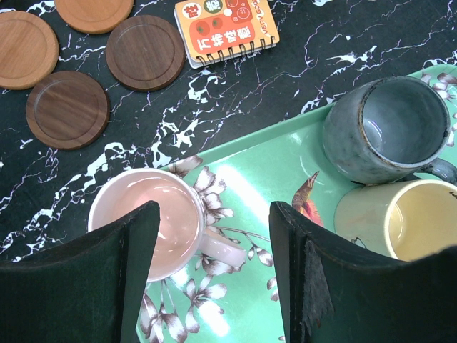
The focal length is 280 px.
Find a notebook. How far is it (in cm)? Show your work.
Pixel: (219, 30)
Opposite edges: (182, 37), (270, 12)
Size in the image = √((270 - 182)² + (37 - 12)²) = 91 px
Actual size ≈ 10.6 cm
Depth = focal length × actual size / size in the image = 280 × 10.6 / 91 = 32.6 cm
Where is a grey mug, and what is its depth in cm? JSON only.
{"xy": [386, 128], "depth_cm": 30.1}
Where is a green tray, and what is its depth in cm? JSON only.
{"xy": [213, 301], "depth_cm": 29.6}
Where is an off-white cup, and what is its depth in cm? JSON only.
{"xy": [403, 221], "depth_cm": 29.8}
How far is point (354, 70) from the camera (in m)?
0.33
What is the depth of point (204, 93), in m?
0.32
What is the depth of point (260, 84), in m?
0.33
